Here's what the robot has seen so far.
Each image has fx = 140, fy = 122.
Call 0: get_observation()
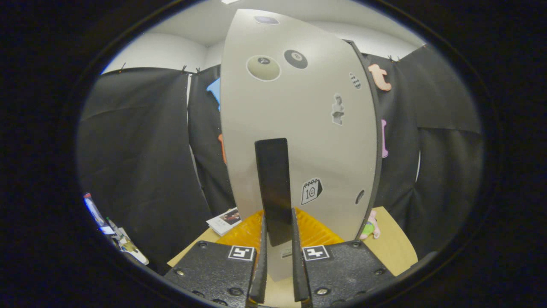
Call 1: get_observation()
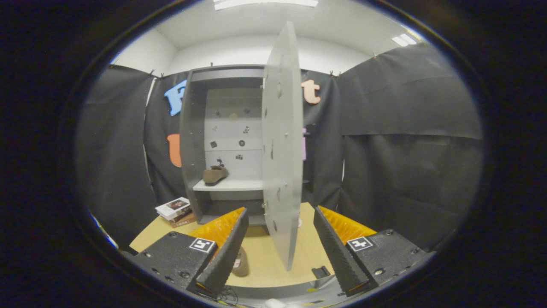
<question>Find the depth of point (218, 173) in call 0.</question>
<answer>35.2in</answer>
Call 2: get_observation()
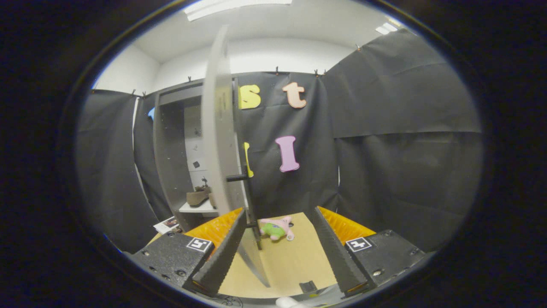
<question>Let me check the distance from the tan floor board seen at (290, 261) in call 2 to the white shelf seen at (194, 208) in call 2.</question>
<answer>20.4in</answer>
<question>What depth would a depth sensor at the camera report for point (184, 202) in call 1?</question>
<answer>11.1in</answer>
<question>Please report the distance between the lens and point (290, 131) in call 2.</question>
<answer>42.7in</answer>
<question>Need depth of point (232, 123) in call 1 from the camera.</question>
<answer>12.6in</answer>
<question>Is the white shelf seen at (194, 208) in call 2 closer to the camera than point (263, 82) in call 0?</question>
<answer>No</answer>
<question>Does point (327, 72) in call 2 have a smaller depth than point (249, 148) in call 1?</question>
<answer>No</answer>
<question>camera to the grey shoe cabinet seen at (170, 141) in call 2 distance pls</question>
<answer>21.3in</answer>
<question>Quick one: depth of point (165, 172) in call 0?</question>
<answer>27.7in</answer>
